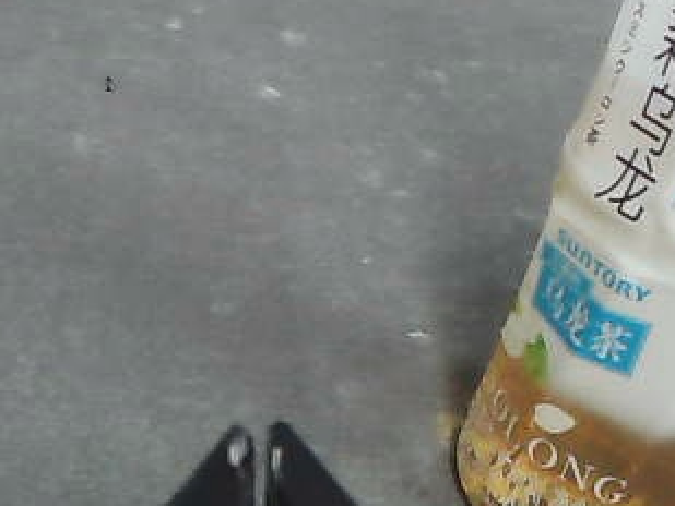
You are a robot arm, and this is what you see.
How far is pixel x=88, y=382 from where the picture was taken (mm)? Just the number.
293
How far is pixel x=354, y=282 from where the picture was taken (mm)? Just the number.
360
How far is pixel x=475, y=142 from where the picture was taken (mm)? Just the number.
468
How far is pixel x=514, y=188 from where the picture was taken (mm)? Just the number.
438
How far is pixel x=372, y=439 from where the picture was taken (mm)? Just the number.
296
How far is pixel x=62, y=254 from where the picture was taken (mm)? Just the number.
342
